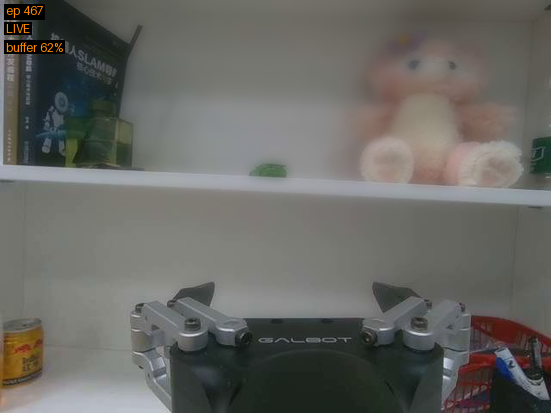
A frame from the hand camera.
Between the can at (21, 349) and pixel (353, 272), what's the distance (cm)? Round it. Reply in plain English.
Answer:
~57 cm
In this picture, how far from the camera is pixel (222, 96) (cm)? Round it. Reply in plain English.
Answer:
The depth is 64 cm.
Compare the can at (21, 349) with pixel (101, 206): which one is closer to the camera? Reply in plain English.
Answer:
Going with the can at (21, 349).
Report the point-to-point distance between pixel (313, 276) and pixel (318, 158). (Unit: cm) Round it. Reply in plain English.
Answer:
The distance is about 22 cm.
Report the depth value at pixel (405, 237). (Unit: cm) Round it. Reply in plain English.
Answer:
Close to 64 cm.
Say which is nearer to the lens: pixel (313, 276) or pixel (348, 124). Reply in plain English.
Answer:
Looks like pixel (348, 124).
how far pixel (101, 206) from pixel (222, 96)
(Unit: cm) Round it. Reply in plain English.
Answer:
Best guess: 32 cm.
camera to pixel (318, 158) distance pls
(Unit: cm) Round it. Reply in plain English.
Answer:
Close to 64 cm.
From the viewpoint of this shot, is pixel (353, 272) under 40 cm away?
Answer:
no
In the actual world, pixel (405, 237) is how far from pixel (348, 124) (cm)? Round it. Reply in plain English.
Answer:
Straight line: 25 cm.
